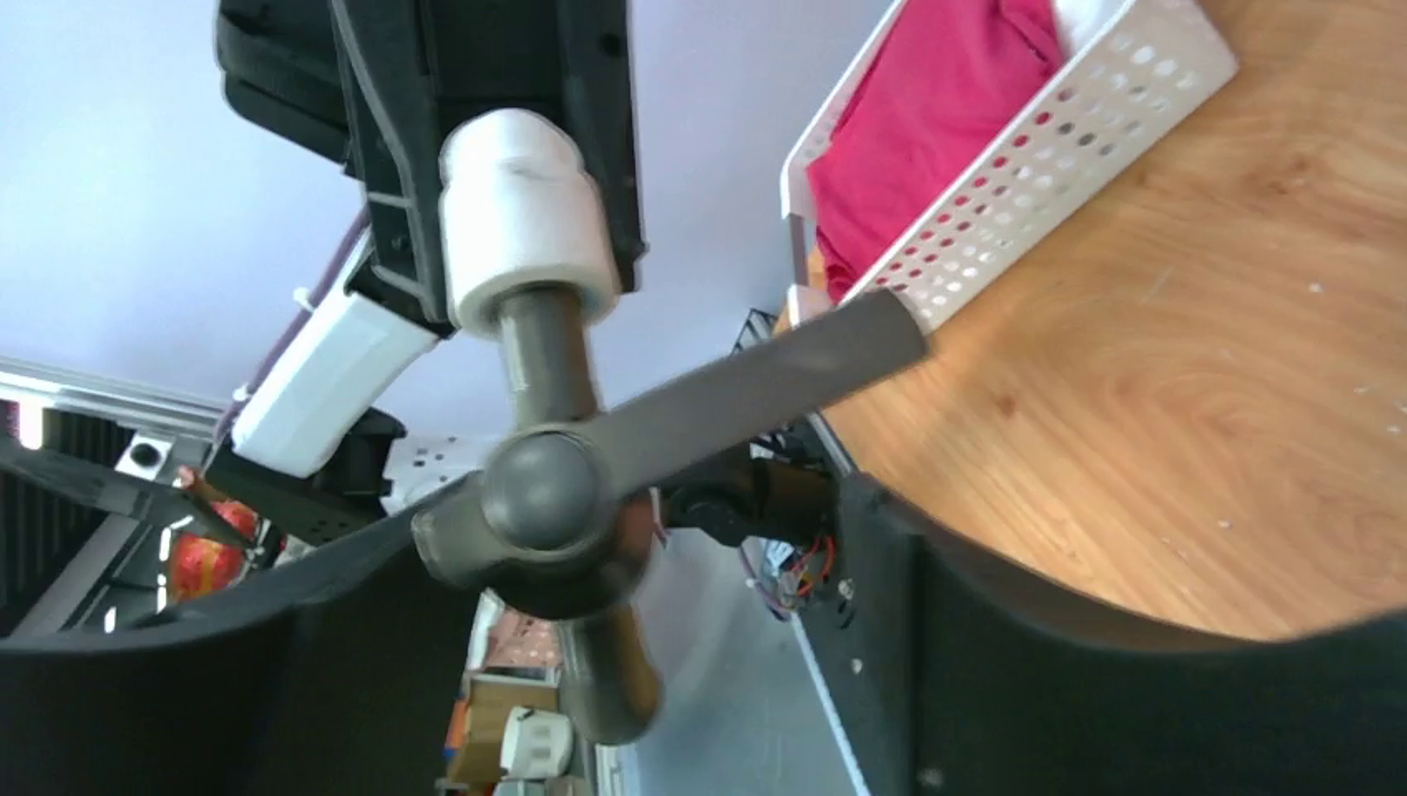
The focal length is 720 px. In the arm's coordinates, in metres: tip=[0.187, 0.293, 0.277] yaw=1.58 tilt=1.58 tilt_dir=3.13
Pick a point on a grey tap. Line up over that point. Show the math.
Grey tap: pixel (550, 481)
Spot straight below the gripper: (1387, 686)
Gap right in the picture ≈ 0.039 m, ignoring height (the point only appears left of the landing spot because of the viewpoint)
Gap up in the picture ≈ -0.032 m, ignoring height (the point only appears above the landing spot because of the viewpoint)
Picture right, in the arm's axes = (cos(yaw), sin(yaw)) = (cos(1.58), sin(1.58)) = (-0.009, 1.000)
Picture up, in the arm's axes = (-sin(yaw), cos(yaw)) = (-1.000, -0.009)
Move = gap right × picture right + gap up × picture up = 0.039 × (-0.009, 1.000) + (-0.032) × (-1.000, -0.009) = (0.032, 0.039) m
Target = tip + move = (0.187, 0.293) + (0.032, 0.039) = (0.219, 0.332) m
Distance to move = √(0.032² + 0.039²) = 0.050 m
Lined up before moving (within 0.02 m)? 0.050 ≥ 0.02, so no
